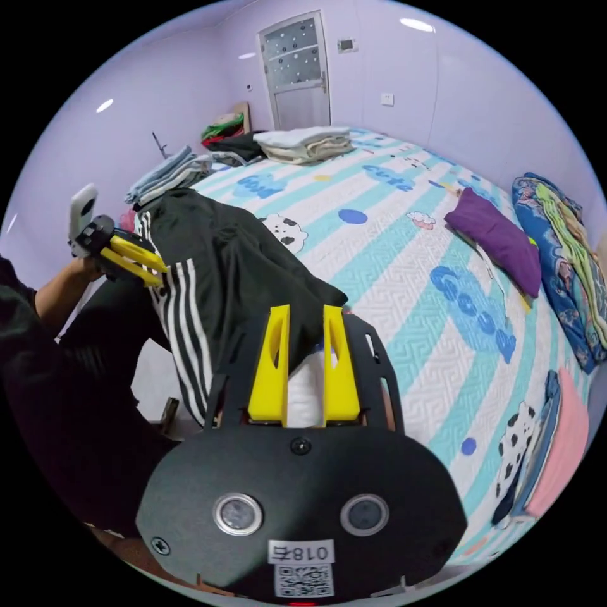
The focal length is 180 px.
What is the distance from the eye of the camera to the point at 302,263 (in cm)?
29.1

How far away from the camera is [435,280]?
0.27 metres

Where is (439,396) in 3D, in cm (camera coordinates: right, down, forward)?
(18.1, 11.6, 17.6)

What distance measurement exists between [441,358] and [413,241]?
9.38 inches

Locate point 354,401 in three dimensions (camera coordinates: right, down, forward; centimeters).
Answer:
(2.0, 3.6, 6.3)

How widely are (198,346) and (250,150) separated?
80.8 cm

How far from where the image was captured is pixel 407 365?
20.3cm

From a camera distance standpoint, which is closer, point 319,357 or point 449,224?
point 319,357

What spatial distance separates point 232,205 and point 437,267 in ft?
1.71

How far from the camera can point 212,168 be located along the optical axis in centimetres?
62.8

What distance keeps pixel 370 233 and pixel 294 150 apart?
0.47 meters

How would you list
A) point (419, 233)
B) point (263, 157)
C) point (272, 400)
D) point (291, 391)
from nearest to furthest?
point (272, 400) → point (291, 391) → point (419, 233) → point (263, 157)

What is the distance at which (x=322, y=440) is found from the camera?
46mm

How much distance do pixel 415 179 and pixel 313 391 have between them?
73.4 cm

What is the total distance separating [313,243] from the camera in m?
0.33

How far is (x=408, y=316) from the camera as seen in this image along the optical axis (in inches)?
9.37

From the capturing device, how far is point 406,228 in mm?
333

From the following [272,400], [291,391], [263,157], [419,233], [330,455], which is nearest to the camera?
[330,455]

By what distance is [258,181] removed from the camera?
501mm

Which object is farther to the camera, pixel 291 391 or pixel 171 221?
pixel 171 221

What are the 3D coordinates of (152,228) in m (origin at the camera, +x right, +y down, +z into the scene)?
(-0.429, -0.227, 0.376)

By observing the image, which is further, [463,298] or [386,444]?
[463,298]

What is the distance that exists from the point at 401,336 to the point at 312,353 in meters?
0.13
